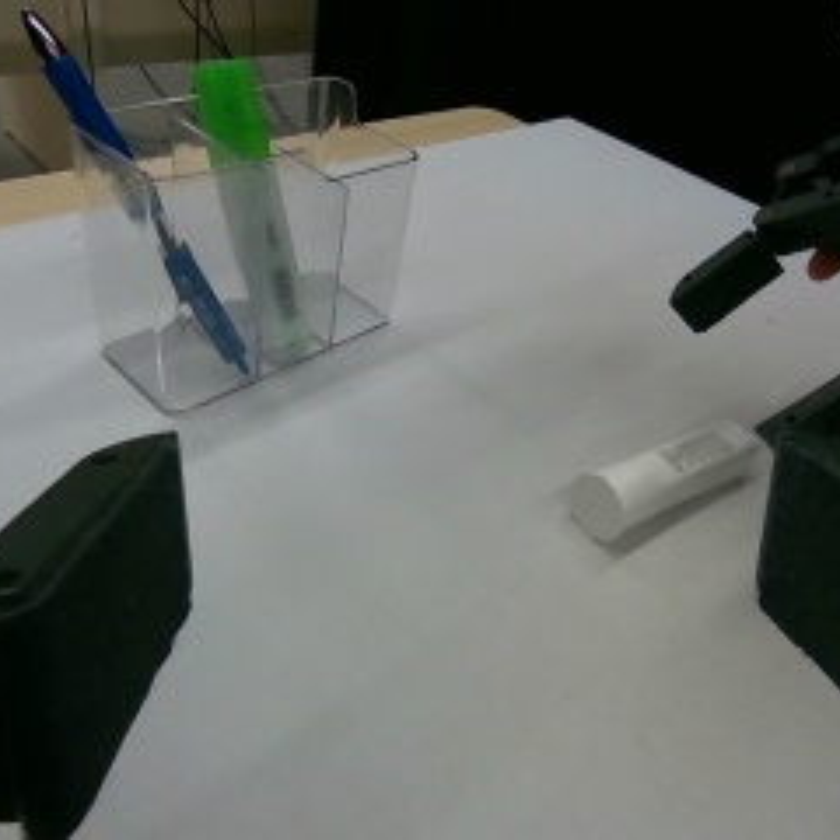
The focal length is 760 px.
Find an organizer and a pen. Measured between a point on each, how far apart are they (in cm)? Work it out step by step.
Organizer: pixel (278, 225), depth ≈ 28.5 cm
Pen: pixel (57, 64), depth ≈ 25.1 cm
Difference across the image ≈ 8.2 cm
Depth difference = 28.5 - 25.1 = 3.4 cm
Distance = √(difference across the image² + depth difference²) = √(8.2² + 3.4²) = 8.9 cm
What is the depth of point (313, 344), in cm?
34.2
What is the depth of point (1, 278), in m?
0.359
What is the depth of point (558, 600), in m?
0.263
